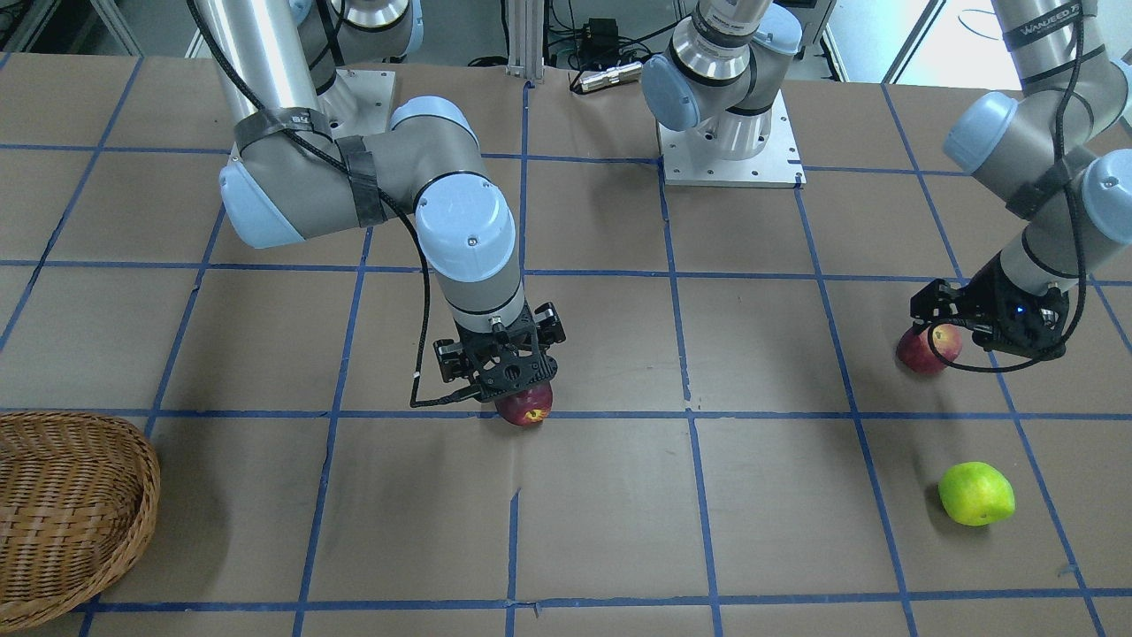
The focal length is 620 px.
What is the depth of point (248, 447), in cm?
81.1
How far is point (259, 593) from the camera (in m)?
0.726
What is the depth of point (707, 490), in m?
0.811
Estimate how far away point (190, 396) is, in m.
0.840
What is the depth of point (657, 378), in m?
0.892
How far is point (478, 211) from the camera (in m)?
0.483
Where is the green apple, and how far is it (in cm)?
(974, 495), 75.8 cm
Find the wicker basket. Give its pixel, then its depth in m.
(79, 492), 0.758 m
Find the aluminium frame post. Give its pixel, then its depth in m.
(525, 17), 1.086 m
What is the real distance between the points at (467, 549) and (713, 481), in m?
0.330
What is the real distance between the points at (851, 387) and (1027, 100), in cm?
42.0
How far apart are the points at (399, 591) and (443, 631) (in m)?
0.071
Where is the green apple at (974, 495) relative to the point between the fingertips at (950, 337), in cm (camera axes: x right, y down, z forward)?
-1.3, 19.2, -6.9
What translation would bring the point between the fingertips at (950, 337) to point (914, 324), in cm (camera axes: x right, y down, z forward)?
-5.5, -1.8, -1.2
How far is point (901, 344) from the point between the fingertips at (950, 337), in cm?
9.7
